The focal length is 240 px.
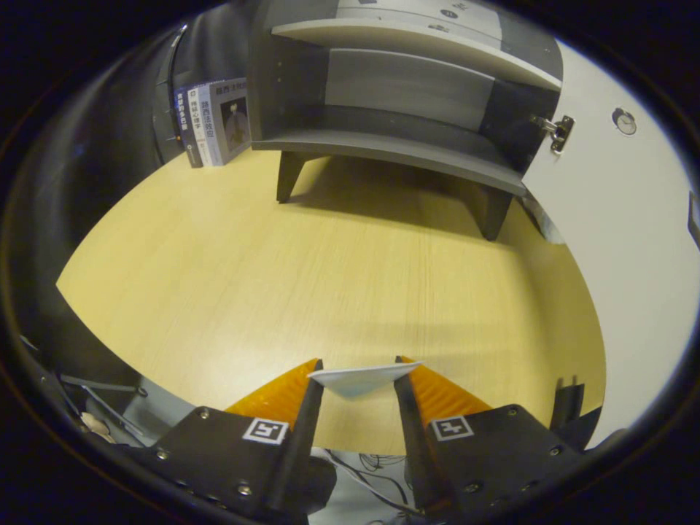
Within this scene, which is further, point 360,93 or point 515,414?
point 360,93

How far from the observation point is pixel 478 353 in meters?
0.205

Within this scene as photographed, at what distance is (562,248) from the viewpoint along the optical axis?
1.039ft

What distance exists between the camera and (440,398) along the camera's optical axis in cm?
8.8

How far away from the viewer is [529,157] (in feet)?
0.755

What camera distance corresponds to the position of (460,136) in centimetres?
32.3

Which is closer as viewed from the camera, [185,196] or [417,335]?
[417,335]

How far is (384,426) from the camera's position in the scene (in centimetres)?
16.0

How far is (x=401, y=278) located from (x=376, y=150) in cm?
16.9

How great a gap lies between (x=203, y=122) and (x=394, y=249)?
1.548 ft

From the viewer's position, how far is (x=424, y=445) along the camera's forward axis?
57 millimetres

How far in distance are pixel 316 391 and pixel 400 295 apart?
0.531 ft

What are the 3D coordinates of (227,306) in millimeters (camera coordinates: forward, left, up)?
(229, 133, -53)

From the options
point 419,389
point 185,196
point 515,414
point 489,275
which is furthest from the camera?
point 185,196

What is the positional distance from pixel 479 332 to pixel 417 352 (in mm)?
77

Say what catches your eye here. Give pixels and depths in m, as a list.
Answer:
- pale wooden counter (297, 270): 0.264 m
- grey cabinet (398, 109): 0.399 m

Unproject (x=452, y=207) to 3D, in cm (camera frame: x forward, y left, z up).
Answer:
(35.6, -16.6, 10.5)

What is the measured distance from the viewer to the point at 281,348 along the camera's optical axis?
0.676ft
